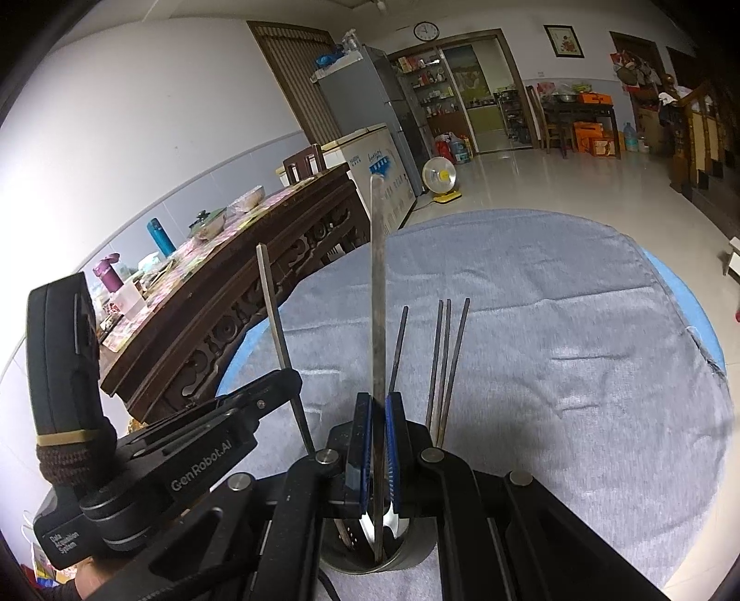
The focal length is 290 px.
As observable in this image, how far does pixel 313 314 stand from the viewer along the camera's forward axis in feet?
1.970

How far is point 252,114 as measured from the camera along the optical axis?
1.656 metres

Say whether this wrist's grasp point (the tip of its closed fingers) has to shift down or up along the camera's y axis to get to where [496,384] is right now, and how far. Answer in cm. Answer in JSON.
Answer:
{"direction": "down", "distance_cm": 3.5}

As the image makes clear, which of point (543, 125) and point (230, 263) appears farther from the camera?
point (543, 125)

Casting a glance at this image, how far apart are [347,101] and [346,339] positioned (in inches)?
120.58

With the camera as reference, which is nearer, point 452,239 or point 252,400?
point 252,400

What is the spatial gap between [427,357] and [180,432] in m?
0.333

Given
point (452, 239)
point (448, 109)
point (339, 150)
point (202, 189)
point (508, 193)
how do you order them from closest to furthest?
point (452, 239)
point (202, 189)
point (339, 150)
point (508, 193)
point (448, 109)

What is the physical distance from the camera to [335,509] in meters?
0.065

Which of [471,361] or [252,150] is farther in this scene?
[252,150]

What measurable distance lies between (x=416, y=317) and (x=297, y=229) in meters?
0.571

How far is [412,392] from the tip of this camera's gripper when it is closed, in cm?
24.1

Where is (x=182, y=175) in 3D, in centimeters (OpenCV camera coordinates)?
(-118.1, -92.7, 127.9)

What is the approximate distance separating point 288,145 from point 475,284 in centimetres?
234.5

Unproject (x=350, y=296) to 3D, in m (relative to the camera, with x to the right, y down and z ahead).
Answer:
(-0.050, -0.062, 0.599)

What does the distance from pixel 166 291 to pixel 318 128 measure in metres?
2.604

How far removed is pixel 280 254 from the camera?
789mm

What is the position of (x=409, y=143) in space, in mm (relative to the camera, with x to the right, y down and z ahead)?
(390, -2012, 2664)

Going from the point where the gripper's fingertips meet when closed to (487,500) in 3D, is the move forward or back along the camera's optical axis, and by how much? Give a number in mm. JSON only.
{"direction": "back", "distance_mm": 68}

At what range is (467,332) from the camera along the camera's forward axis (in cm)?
39.7

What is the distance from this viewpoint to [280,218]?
774mm

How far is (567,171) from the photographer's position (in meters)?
2.363

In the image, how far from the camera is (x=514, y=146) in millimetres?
3583

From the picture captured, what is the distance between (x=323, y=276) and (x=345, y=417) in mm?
449

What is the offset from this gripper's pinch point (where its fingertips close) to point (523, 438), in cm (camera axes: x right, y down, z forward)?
(15.8, 8.4, 12.7)

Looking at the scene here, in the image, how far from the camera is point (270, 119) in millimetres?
1822

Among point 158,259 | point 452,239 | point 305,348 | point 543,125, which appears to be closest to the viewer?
point 305,348
